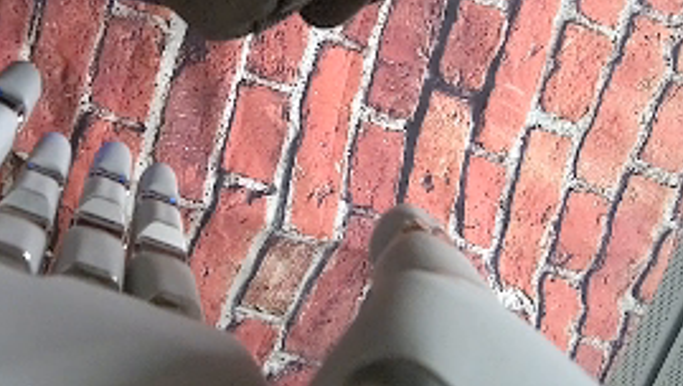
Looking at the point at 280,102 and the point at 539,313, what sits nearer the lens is the point at 280,102.
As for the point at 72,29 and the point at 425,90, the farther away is the point at 425,90.
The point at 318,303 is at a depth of 64.0 cm.
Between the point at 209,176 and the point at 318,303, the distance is 18.8 cm.
